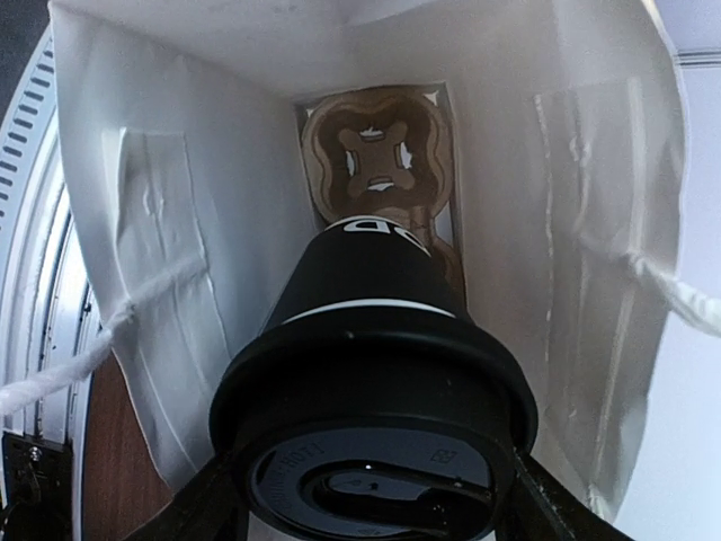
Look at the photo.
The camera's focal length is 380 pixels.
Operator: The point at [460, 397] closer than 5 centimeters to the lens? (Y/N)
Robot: N
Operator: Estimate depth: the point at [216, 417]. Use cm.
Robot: 8.2 centimeters
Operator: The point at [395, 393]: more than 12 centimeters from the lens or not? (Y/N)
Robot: N
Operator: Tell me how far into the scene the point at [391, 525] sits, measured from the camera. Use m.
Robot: 0.083 meters
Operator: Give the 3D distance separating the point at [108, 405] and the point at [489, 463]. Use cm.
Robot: 31.6 centimeters
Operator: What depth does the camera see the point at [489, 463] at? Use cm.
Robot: 7.2 centimeters
